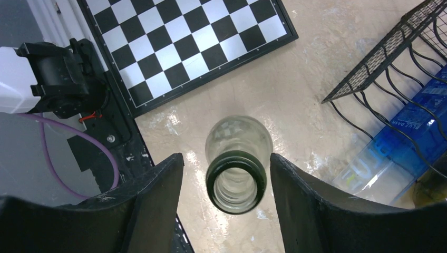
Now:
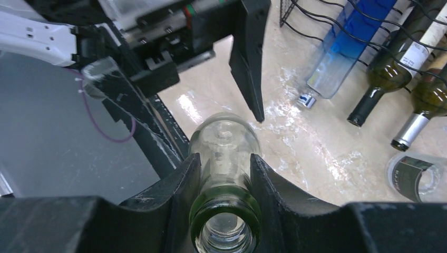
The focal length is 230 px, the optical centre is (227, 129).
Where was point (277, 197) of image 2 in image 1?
on the gripper
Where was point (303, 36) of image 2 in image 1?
[346, 122]
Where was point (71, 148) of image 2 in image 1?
[9, 192]
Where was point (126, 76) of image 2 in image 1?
moved
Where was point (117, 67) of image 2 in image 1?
moved
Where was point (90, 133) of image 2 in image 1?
[42, 177]
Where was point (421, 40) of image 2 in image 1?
out of view
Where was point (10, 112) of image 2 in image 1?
out of view
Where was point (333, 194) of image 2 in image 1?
out of view
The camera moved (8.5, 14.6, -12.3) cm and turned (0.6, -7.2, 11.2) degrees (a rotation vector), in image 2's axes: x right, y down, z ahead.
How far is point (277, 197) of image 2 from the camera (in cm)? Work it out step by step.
Match in image 1: it moves with the camera, so can't triangulate
Depth by eye: about 7.8 cm
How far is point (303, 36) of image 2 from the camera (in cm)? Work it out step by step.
Match in image 1: (346, 122)
Lens distortion: small
With the camera's turn undone = (346, 122) rotated by (-0.6, 7.2, -11.2) degrees = (381, 96)
Parallax in x = 381 - 303 = 78 px
Pixels from centre = 381 - 227 = 154 px
Depth = (focal length * move right - pixels from centre * move ahead) / parallax = (230 * 8.5 - 154 * (-12.3)) / 78 = (1955 - (-1894.2)) / 78 = 3849.2 / 78 = 49.3 cm
